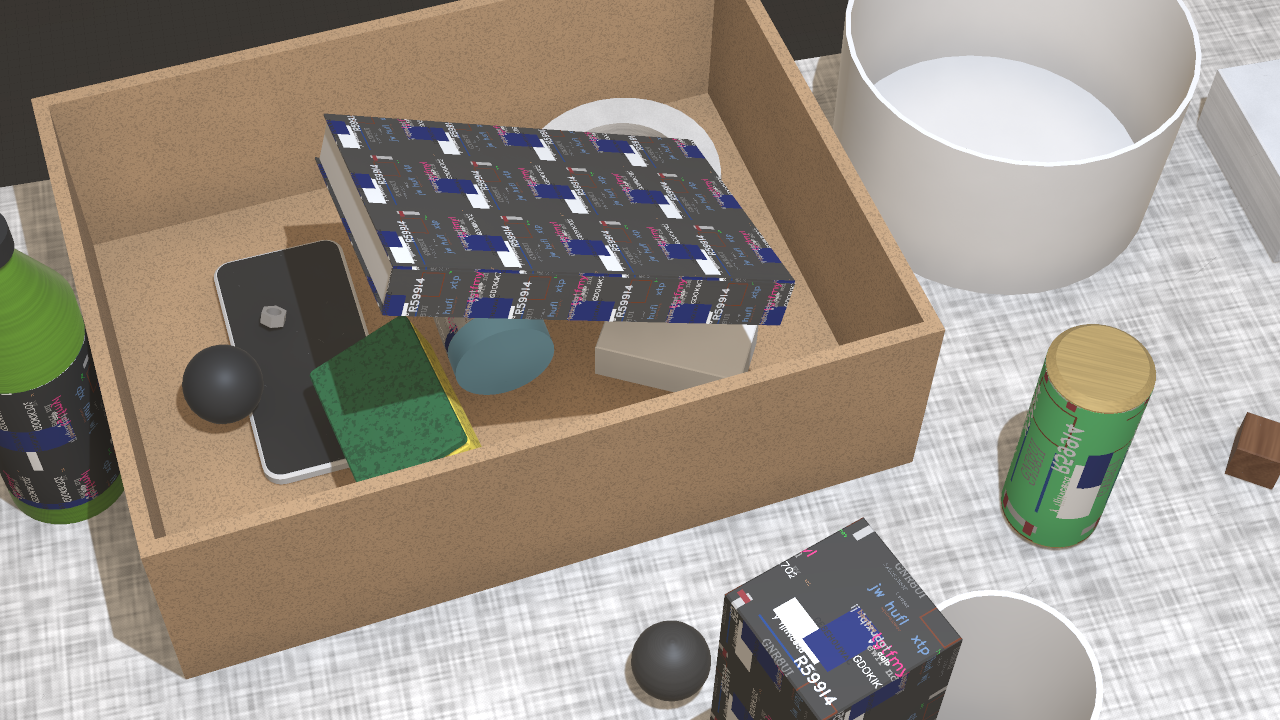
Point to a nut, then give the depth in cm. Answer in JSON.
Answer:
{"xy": [273, 316], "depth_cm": 107.3}

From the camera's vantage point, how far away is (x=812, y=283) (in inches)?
43.70

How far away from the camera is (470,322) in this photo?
103.2 centimetres

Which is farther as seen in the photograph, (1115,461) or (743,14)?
(743,14)

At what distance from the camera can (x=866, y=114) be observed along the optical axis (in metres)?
1.076

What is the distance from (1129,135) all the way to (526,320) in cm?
41.4

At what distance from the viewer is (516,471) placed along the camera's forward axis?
0.921 m

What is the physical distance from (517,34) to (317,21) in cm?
147.5

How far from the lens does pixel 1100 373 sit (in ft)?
3.032

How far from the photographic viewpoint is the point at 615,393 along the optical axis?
3.514 ft

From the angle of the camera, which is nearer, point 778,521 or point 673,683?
point 673,683

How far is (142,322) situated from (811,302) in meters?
0.382

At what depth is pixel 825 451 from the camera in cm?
100.9

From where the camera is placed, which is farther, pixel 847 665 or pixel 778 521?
pixel 778 521

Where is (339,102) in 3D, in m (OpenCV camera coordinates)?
(-0.172, -0.147, 1.104)

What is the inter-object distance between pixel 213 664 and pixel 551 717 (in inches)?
6.74

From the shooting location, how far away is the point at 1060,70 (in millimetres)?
1219

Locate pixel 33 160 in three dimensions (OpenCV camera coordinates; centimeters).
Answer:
(-74.5, -24.5, 236.7)

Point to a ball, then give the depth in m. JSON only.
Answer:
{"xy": [222, 384], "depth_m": 1.016}
